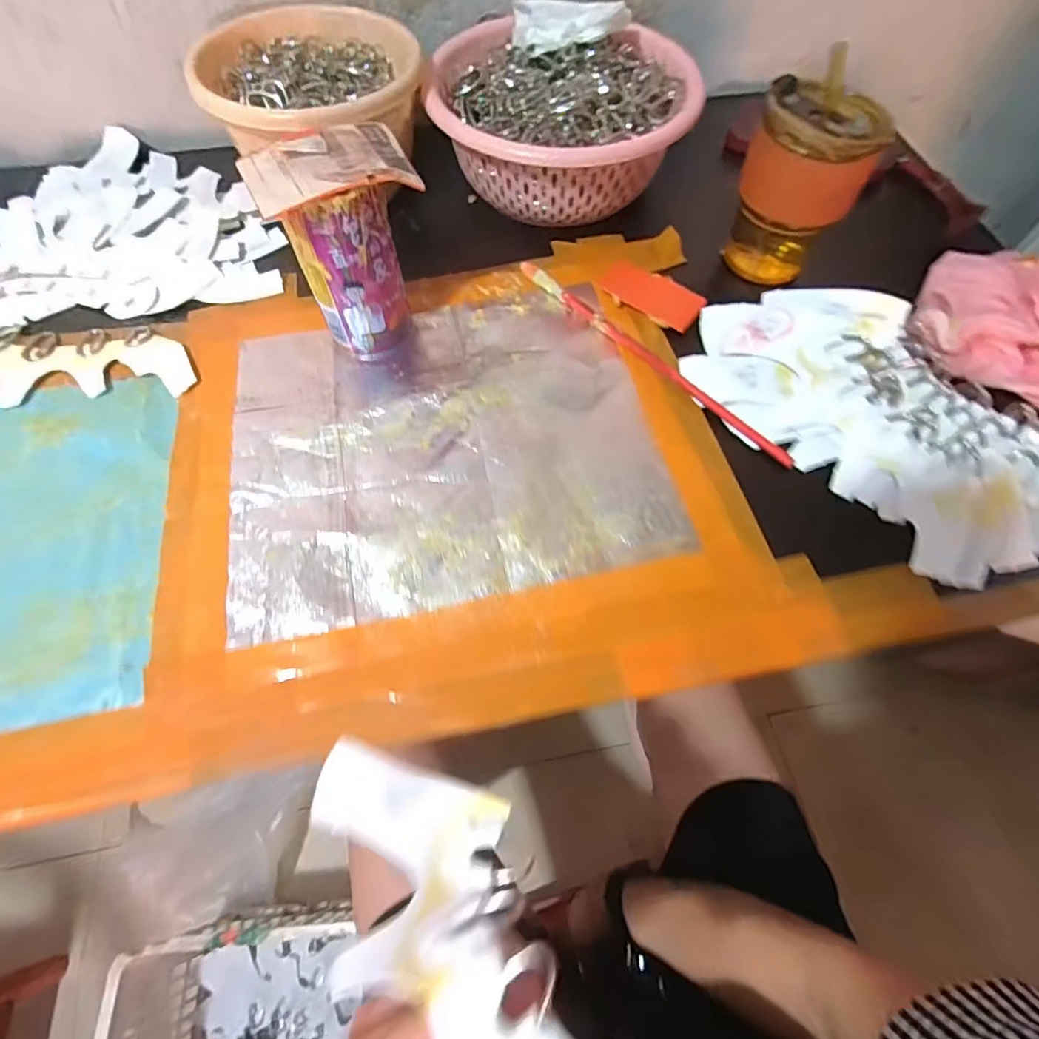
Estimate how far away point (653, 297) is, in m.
0.428
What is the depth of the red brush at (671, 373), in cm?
39.2
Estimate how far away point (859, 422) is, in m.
0.333
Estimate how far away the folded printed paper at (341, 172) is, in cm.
30.9
